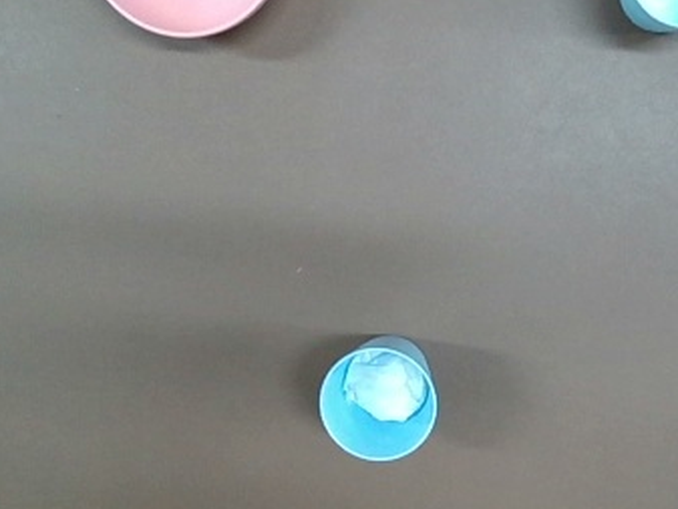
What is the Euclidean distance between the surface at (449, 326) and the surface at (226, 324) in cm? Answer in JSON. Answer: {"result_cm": 16.7}
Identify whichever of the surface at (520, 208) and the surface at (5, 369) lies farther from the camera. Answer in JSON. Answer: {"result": "surface at (5, 369)"}
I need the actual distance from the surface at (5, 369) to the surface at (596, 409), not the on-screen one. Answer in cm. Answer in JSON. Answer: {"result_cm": 45.3}
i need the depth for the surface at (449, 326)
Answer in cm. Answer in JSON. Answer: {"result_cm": 56.8}
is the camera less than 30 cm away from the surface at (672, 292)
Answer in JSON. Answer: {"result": false}
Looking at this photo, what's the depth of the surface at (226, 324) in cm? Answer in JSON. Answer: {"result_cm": 59.7}
